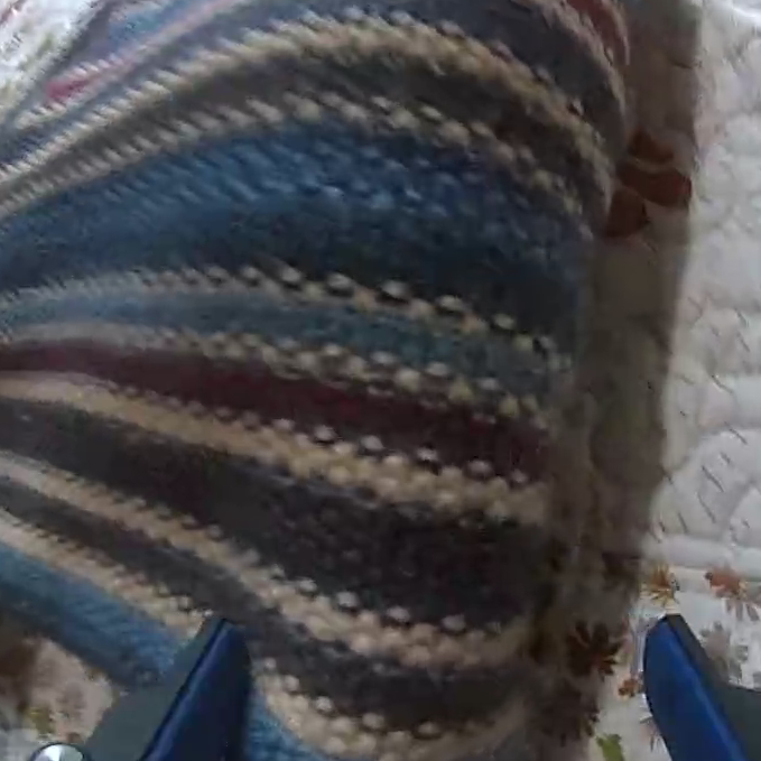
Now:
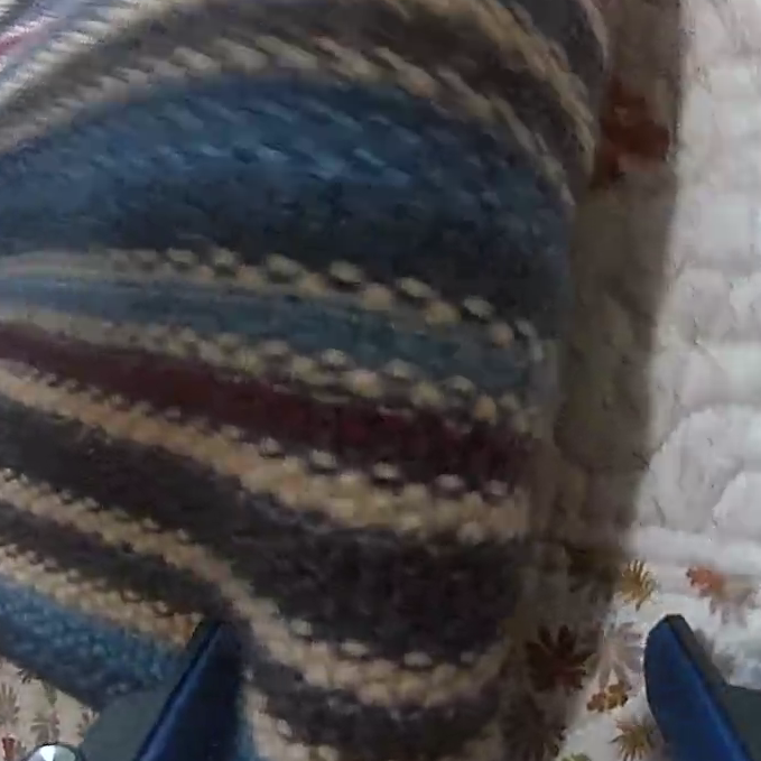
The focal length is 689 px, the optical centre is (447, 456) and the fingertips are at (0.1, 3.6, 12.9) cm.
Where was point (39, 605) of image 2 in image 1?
[93, 596]
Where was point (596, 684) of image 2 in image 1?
[627, 671]
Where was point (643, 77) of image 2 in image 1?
[668, 134]
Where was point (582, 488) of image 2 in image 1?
[616, 502]
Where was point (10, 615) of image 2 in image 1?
[70, 606]
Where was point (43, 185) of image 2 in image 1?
[117, 217]
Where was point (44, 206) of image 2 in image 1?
[117, 235]
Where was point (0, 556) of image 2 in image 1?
[61, 553]
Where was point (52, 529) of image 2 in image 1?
[103, 527]
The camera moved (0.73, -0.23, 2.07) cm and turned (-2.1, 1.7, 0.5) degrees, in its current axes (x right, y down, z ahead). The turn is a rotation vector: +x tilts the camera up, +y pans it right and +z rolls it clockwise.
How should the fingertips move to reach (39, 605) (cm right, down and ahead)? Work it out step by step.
Same point in image 1: (93, 596)
Lens distortion: too large to triangulate
Depth ≈ 12.6 cm
Right of the camera ≈ -8.7 cm
Down from the camera ≈ 3.2 cm
From the fingertips = (right, down, depth) − fingertips = (-8.7, 3.2, 12.6) − (0.1, 3.6, 12.9) = (-8.8, -0.4, -0.3) cm
Between the fingers? no
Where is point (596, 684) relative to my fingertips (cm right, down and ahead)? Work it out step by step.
Same point in image 1: (627, 671)
Lens distortion: large, but it mostly cancels out here
Without the rotation = (627, 671) rotated by (2.1, -1.7, -0.5) degrees = (605, 641)
Parallax in y = 641 − 684 = -43 px
Pixels from centre = 641 − 456 = 185 px
Depth = (focal length × move down − pixels from centre × move ahead) ÷ parallax = (689 × (-0.23) − 185 × 2.07) ÷ (-43) = (-158.47 − 382.95) ÷ (-43) = -541.42 ÷ (-43) = 12.6 cm
Right of the camera ≈ 2.9 cm
Down from the camera ≈ 4.4 cm
From the fingertips = (right, down, depth) − fingertips = (2.9, 4.4, 12.6) − (0.1, 3.6, 12.9) = (2.8, 0.8, -0.3) cm
Between the fingers? maybe
